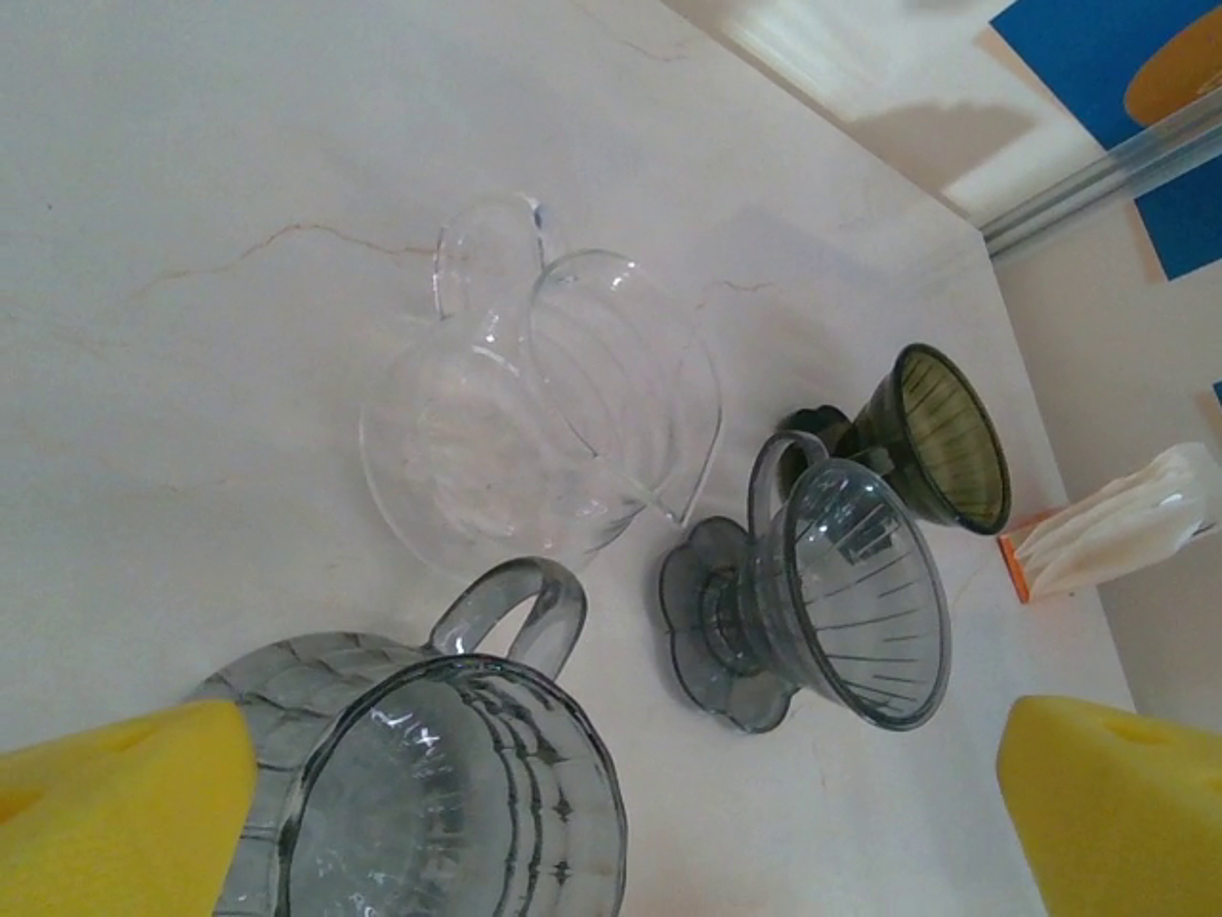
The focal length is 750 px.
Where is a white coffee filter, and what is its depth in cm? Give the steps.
Pixel: (1142, 512)
Endpoints: (1101, 489), (1144, 568)
Size in the image = sqrt((1144 - 1101)**2 + (568 - 489)**2) = 90 px
True size ~ 6.2 cm
Distance from the camera = focal length * true size / size in the image = 750 * 6.2 / 90 = 51.7 cm
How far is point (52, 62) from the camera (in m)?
0.242
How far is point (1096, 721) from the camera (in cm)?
8.1
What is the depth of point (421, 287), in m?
0.306
